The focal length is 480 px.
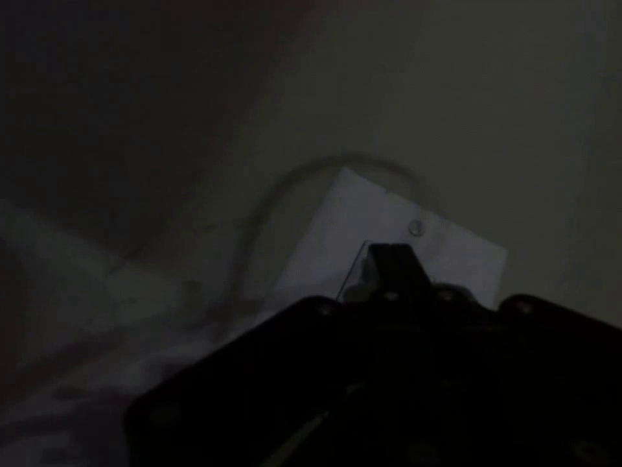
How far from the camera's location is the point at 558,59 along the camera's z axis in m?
0.25

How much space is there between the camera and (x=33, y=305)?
0.563ft

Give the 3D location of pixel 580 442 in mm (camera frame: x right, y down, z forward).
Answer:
(40, 31, 71)

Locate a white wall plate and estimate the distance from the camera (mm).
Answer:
(324, 243), 198 mm

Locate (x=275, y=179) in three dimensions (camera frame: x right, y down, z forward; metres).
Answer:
(-0.015, -0.023, 0.205)

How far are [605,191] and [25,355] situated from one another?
0.837 ft

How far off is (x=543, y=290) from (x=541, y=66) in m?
0.12

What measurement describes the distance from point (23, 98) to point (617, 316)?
27.0 centimetres

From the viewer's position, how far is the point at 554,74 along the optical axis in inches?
9.70

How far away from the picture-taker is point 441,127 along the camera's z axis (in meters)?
0.23

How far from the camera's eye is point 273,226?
198 millimetres

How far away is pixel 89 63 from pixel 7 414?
14.4 centimetres

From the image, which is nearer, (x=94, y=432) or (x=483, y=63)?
(x=94, y=432)

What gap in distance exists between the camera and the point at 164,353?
173mm

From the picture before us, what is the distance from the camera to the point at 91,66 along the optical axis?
0.21 meters

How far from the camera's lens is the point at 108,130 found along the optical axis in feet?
0.66

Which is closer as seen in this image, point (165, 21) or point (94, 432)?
point (94, 432)
